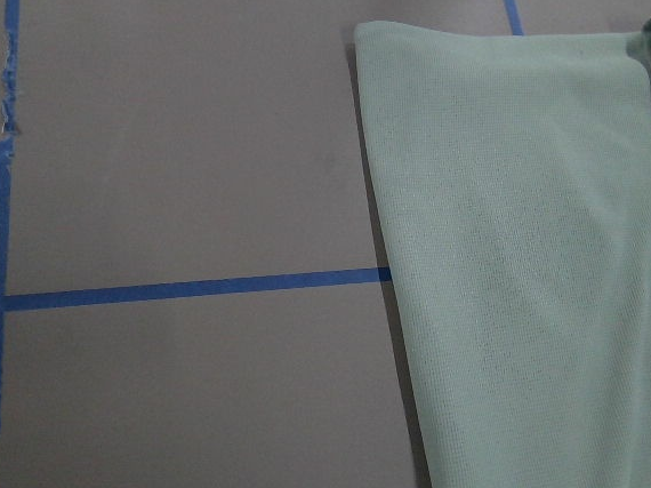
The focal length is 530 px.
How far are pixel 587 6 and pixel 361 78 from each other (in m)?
0.222

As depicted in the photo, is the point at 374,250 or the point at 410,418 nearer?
the point at 410,418

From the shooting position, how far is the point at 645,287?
0.393m

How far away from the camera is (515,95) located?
1.407 ft

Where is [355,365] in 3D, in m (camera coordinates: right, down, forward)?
(0.020, 0.079, 0.346)

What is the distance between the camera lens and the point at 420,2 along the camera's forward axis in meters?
0.443

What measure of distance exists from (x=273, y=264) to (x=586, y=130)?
27.3 centimetres

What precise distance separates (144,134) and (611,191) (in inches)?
13.85

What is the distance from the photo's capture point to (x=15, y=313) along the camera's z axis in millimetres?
324

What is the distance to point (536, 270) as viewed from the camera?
38.4 centimetres

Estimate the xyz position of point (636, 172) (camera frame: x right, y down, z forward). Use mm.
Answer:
(245, -56, 424)

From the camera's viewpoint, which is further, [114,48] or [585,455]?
[114,48]

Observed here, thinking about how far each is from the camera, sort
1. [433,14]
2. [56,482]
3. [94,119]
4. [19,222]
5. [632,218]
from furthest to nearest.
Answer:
[433,14] → [632,218] → [94,119] → [19,222] → [56,482]

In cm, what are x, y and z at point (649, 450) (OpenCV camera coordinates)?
(21.7, 13.9, 35.7)

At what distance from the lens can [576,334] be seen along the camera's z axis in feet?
1.227

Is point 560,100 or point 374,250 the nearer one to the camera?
point 374,250

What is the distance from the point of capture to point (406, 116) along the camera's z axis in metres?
0.408

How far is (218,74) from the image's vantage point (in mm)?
395

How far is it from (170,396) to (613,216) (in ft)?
1.130

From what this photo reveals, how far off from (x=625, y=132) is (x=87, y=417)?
0.447 m

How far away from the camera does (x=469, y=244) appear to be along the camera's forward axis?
0.383 meters

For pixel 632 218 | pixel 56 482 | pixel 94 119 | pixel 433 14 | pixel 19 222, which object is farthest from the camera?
pixel 433 14
